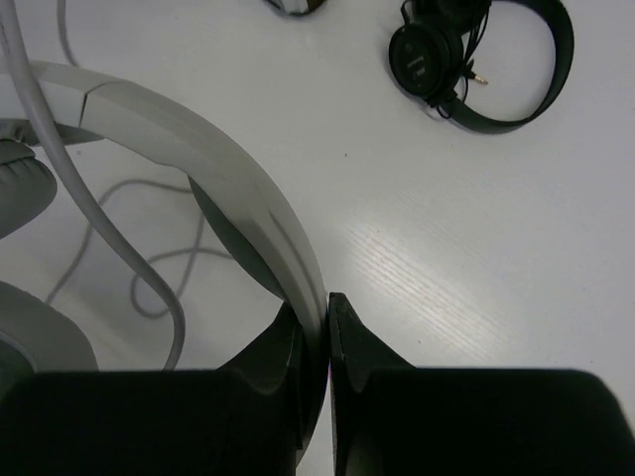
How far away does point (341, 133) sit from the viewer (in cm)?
40.1

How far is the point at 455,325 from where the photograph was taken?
0.39 m

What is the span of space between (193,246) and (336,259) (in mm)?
149

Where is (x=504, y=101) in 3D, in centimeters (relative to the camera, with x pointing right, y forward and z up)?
(18.3, 39.4, 14.4)

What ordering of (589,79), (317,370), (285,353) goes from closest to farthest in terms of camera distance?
(285,353), (317,370), (589,79)

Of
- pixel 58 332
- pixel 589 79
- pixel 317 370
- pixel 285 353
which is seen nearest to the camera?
pixel 285 353

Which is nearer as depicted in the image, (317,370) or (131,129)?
(131,129)

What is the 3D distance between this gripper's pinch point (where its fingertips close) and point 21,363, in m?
0.13

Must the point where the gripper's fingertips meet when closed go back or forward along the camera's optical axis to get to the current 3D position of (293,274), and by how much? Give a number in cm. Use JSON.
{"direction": "back", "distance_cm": 4.4}

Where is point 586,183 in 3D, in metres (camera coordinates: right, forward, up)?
(0.265, 0.390, 0.060)

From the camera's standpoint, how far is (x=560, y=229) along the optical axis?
39.0 cm

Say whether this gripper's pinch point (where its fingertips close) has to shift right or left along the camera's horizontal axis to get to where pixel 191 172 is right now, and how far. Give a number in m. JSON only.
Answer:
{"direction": "left", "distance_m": 0.030}

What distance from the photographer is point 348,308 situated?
124 mm

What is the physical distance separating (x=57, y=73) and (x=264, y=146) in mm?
317

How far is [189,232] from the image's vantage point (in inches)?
15.95

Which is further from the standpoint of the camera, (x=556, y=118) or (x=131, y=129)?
(x=556, y=118)

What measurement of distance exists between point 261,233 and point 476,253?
0.34 m

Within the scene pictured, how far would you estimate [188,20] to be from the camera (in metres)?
0.41

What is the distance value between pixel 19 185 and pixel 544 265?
418mm

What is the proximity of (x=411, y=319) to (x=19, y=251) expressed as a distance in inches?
16.52

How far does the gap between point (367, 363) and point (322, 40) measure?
15.72 inches

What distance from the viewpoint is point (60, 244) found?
41.1cm

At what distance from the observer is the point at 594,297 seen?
1.271 ft

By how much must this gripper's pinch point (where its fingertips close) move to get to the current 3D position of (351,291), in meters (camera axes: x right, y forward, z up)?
(0.030, 0.248, -0.027)

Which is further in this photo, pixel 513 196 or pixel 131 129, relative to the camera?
pixel 513 196

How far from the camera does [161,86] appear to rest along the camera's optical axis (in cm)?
41.0

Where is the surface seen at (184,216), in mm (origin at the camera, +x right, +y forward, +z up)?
(-146, 406, 27)
